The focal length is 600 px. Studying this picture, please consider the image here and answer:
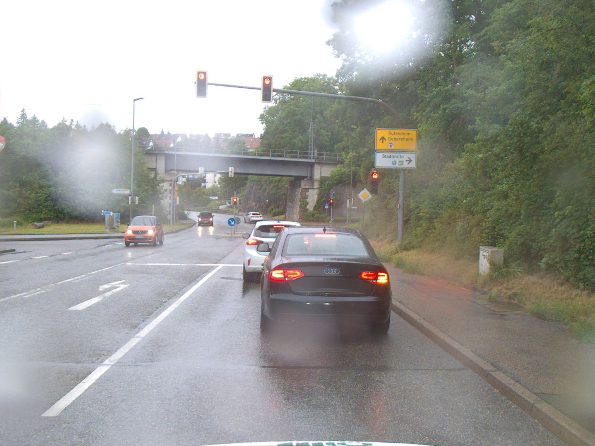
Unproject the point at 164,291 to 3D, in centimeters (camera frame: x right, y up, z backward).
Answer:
(-272, -135, -1230)

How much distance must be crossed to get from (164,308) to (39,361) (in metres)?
3.78

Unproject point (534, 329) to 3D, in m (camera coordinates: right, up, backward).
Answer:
(3.31, -1.42, -8.41)

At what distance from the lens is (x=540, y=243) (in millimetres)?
12114

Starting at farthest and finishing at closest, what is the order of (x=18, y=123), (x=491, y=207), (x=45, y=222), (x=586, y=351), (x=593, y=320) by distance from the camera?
1. (x=18, y=123)
2. (x=45, y=222)
3. (x=491, y=207)
4. (x=593, y=320)
5. (x=586, y=351)

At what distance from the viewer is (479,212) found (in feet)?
55.8

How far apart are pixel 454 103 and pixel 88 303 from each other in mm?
16420

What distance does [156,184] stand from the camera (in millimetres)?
68373

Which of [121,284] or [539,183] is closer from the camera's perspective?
[539,183]

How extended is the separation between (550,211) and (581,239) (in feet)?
4.95

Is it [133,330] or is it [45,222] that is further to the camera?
[45,222]

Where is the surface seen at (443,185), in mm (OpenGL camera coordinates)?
(5170, 1262, -21255)

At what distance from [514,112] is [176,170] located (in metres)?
60.0

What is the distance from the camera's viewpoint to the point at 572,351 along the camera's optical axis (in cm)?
705

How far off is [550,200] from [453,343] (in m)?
5.90

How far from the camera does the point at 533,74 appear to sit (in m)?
12.8

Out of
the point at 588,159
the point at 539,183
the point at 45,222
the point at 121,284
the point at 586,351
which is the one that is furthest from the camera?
the point at 45,222

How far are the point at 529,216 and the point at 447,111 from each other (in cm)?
1056

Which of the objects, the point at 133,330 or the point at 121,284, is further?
the point at 121,284

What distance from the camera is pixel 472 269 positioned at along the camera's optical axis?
47.6 ft

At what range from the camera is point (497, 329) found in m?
8.11

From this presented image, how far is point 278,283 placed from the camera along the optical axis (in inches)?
295

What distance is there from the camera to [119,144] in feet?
231
